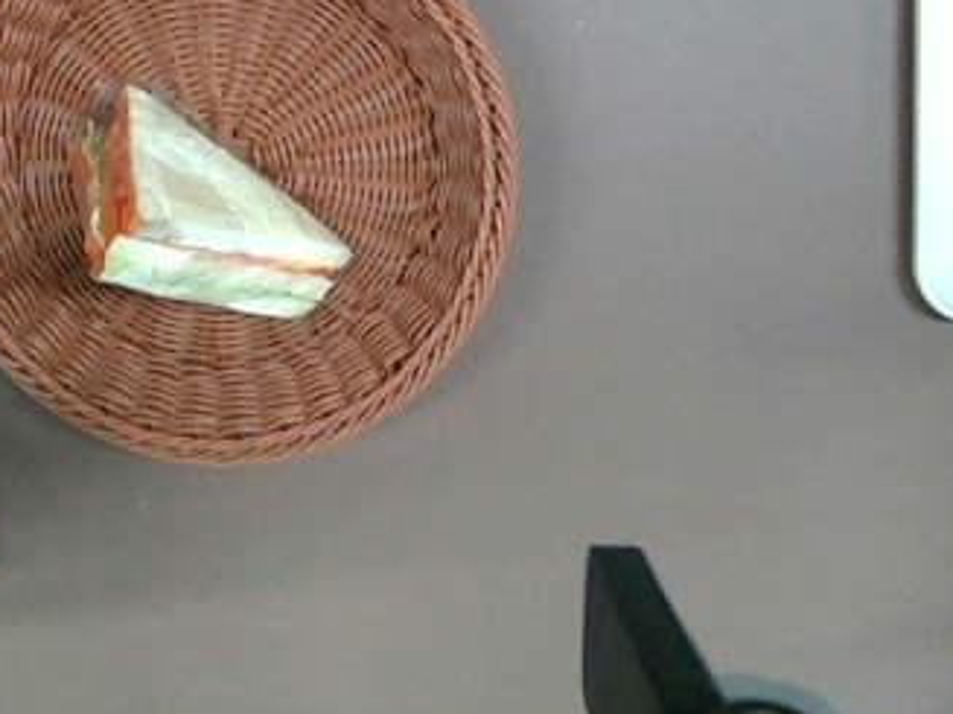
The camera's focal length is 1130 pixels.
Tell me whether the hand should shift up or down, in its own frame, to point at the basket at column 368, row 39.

up

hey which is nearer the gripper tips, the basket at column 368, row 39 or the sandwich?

the sandwich

